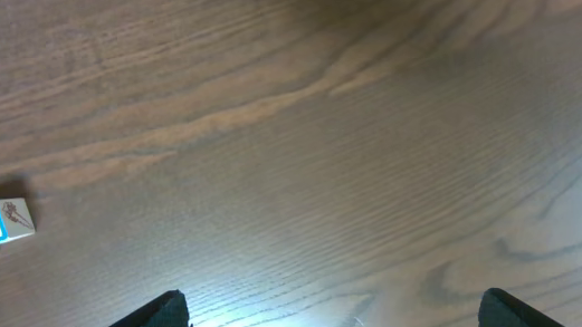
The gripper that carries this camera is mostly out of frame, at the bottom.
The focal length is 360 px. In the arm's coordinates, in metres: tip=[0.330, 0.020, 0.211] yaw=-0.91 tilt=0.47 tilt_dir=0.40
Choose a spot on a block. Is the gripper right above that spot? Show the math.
Block: at (2, 217)
Spot straight below the gripper: (296, 232)
Error right in the picture ≈ -0.212 m
Error up in the picture ≈ 0.015 m
Picture right, in the arm's axes = (cos(yaw), sin(yaw)) = (cos(-0.91), sin(-0.91)) = (0.614, -0.790)
Picture up, in the arm's axes = (-sin(yaw), cos(yaw)) = (0.790, 0.614)
Move = error right · picture right + error up · picture up = -0.212 · (0.614, -0.790) + 0.015 · (0.790, 0.614) = (-0.118, 0.177) m
New position = tip + move = (0.330, 0.020) + (-0.118, 0.177) = (0.212, 0.197) m
Length of the move = √((-0.118)² + 0.177²) = 0.213 m
Lined up (within 0.02 m)? 0.213 ≥ 0.02, so no
